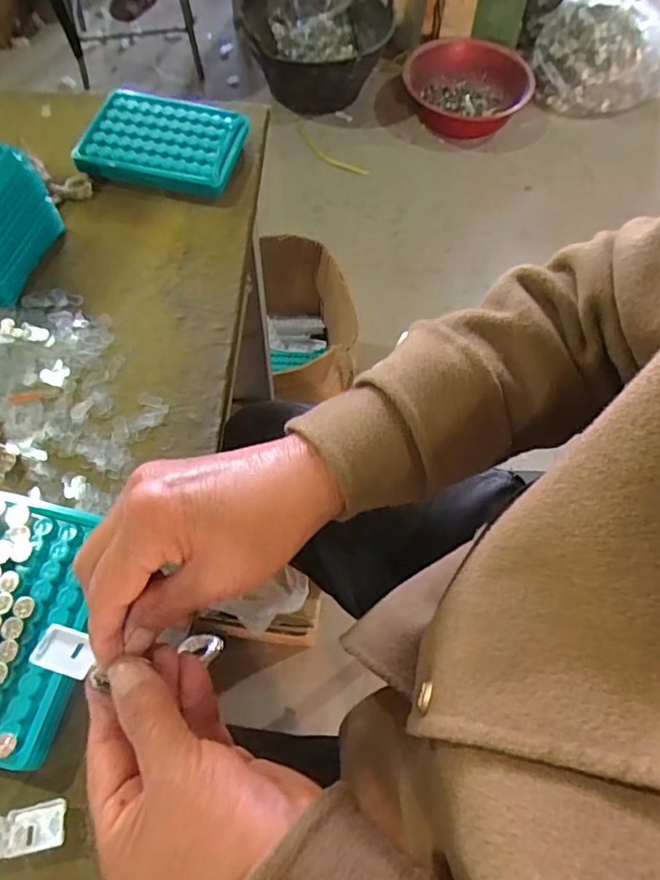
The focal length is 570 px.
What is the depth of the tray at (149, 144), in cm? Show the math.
Endpoints: (86, 129), (239, 159)
Real size ≈ 13.7 cm
Size in the image = √((239 − 86)² + (159 − 129)²) = 156 px
Depth = focal length × real size / size in the image = 570 × 13.7 / 156 = 50.1 cm
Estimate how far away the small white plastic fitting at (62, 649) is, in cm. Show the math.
Endpoints: (38, 643), (94, 663)
Real size ≈ 2.8 cm
Size in the image = √((94 − 38)² + (663 − 643)²) = 59 px
Depth = focal length × real size / size in the image = 570 × 2.8 / 59 = 27.1 cm
